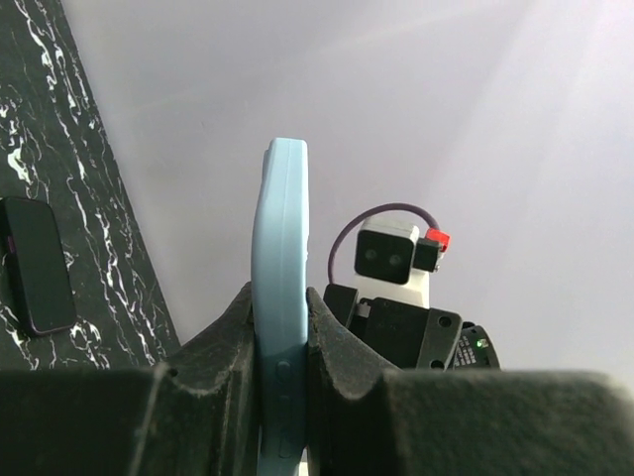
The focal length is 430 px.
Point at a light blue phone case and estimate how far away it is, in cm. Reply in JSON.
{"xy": [279, 228], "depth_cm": 9.9}
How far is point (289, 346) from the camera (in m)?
0.098
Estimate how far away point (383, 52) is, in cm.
68.1
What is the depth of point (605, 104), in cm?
65.6
